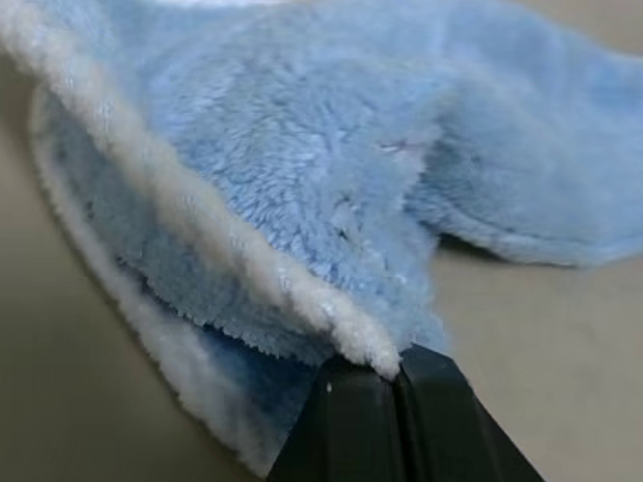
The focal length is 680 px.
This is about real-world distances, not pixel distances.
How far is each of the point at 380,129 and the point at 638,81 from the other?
166 millimetres

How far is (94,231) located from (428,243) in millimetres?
70

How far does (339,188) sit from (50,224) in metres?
0.051

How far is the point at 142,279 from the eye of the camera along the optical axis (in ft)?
0.350

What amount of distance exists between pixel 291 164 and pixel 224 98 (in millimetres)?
19

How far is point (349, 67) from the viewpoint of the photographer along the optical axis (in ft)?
0.406

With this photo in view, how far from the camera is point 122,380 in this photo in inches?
4.15

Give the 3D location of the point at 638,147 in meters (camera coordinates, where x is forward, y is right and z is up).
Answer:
(0.229, 0.105, 0.031)

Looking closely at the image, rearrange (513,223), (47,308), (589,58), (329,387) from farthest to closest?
(589,58) > (513,223) > (47,308) > (329,387)

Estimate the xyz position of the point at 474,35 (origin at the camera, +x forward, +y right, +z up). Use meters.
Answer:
(0.180, 0.039, 0.053)

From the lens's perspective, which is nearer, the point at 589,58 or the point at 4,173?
the point at 4,173

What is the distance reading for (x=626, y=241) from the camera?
0.210 meters

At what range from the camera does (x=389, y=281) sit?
0.102 meters

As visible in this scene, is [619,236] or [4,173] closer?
[4,173]

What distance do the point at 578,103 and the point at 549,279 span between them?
2.52 inches

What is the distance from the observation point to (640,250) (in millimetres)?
222

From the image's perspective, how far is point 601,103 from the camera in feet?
0.749

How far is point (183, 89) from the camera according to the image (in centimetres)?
11.9

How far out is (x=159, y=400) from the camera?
0.105 metres

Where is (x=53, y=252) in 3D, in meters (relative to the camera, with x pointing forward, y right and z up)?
(0.115, -0.046, -0.002)

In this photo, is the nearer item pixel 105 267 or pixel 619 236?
pixel 105 267

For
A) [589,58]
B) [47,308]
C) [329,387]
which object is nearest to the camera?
[329,387]

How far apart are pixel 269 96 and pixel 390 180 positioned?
0.085 ft
